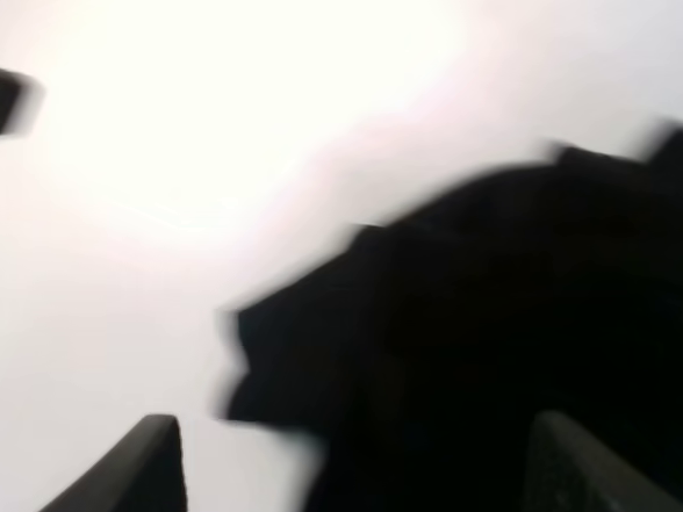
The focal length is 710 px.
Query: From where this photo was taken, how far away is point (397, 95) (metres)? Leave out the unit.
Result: 0.313
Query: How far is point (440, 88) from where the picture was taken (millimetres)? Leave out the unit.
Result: 300
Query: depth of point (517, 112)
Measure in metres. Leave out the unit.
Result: 0.278
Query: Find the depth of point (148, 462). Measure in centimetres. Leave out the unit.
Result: 9.9
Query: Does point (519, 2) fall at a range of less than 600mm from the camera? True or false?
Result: true
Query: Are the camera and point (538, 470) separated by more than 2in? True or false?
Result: true
